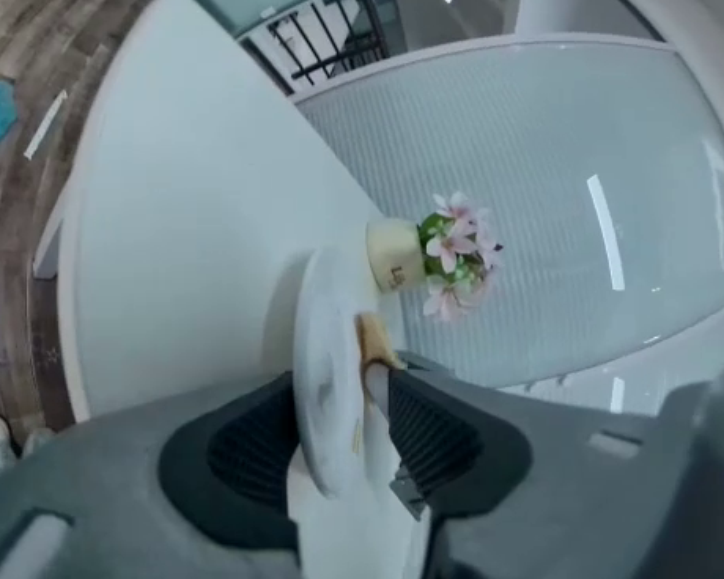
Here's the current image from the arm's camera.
depth margin the surface at (334,51) over the surface at (310,131) ... 1251mm.
measured depth of the surface at (521,307) ... 582mm.
camera-to-surface at (208,326) distance ... 92mm.
the surface at (208,326) ↔ the surface at (512,189) distance ... 741mm.
the surface at (288,132) → the surface at (310,131) length ... 48mm.
camera depth of the surface at (414,169) ... 640mm.
